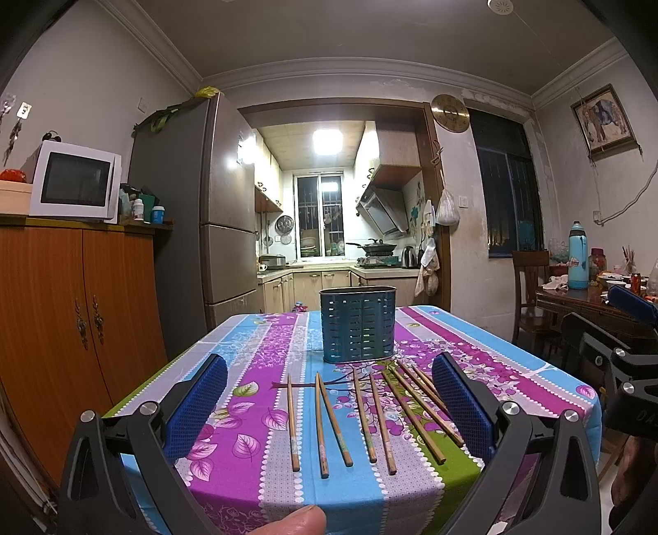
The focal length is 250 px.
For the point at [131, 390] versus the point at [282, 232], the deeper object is the point at [282, 232].
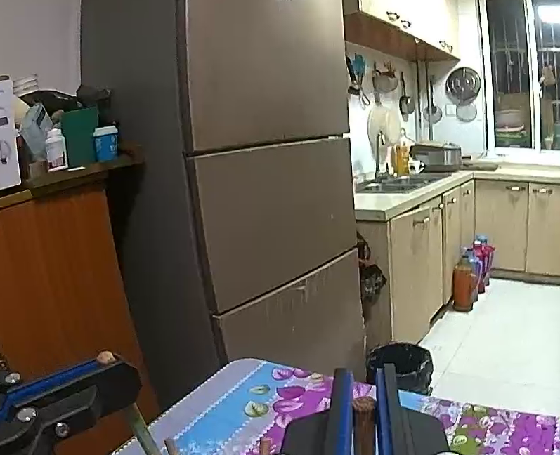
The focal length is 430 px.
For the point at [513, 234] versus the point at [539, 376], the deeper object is the point at [513, 234].
